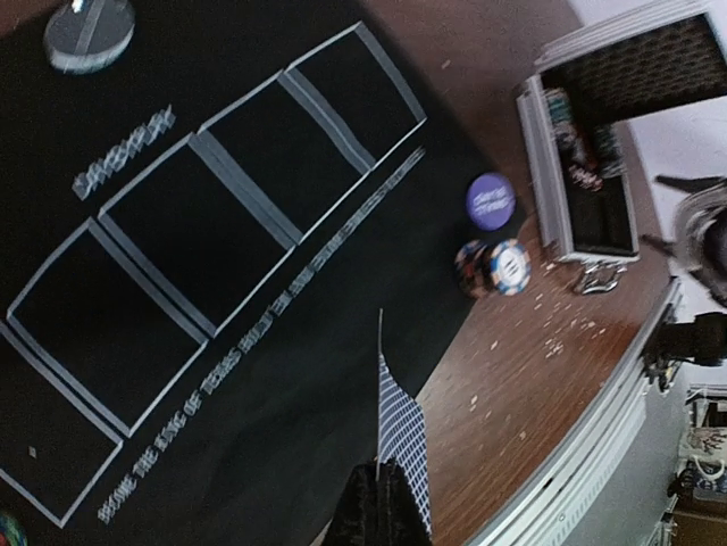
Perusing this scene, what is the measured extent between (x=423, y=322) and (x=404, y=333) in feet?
0.060

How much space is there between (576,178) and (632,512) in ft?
1.931

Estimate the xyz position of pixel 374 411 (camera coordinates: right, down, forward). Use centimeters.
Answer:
(0.0, 8.3, 24.2)

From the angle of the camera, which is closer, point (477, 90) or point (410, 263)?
point (410, 263)

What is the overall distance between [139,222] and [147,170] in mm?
31

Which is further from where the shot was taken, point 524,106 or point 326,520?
point 524,106

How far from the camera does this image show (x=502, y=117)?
13.95 inches

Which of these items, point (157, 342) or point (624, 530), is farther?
point (624, 530)

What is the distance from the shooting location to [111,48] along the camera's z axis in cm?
16.6

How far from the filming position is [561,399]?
369mm

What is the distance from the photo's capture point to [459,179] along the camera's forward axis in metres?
0.302

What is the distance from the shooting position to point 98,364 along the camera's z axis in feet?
0.533

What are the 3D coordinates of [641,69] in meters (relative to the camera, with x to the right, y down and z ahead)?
(0.313, -0.251, 0.324)

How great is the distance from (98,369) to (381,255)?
0.189 metres

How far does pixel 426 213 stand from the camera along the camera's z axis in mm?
281

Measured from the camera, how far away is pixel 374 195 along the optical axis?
0.257 metres

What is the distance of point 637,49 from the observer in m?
0.287

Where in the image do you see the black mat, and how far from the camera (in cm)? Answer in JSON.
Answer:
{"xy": [172, 377], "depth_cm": 18.3}
